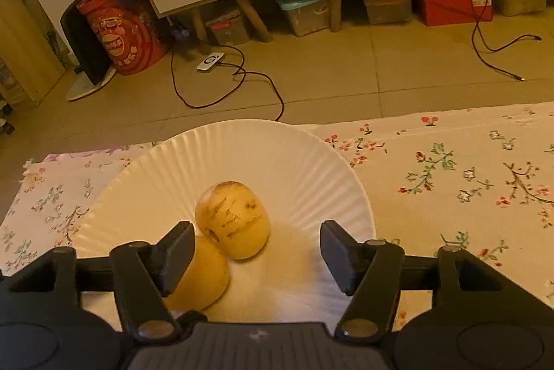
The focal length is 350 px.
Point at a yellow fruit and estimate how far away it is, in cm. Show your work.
Position in the image: (230, 214)
Edges: (204, 193), (264, 244)
Apparent size = √((264 - 204)² + (244 - 193)²) = 79 px
Real size ≈ 4.8 cm
Depth = focal length · real size / apparent size = 350 · 4.8 / 79 = 21.3 cm
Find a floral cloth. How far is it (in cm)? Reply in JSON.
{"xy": [526, 188], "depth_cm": 18.3}
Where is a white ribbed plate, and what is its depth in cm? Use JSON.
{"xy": [305, 185], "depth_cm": 22.2}
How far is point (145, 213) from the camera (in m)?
0.255
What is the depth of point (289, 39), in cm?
104.6
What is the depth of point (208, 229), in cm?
20.8
